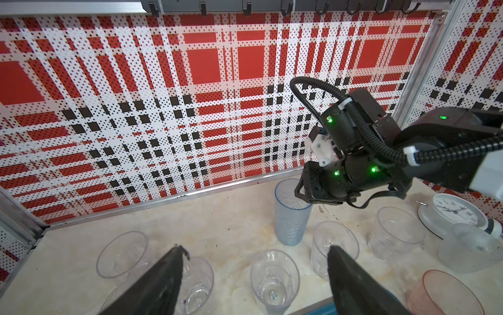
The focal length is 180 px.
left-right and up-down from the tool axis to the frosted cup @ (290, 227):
right by 7.9 centimetres; down by 21.5 centimetres
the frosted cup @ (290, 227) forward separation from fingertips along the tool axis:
21.3 centimetres
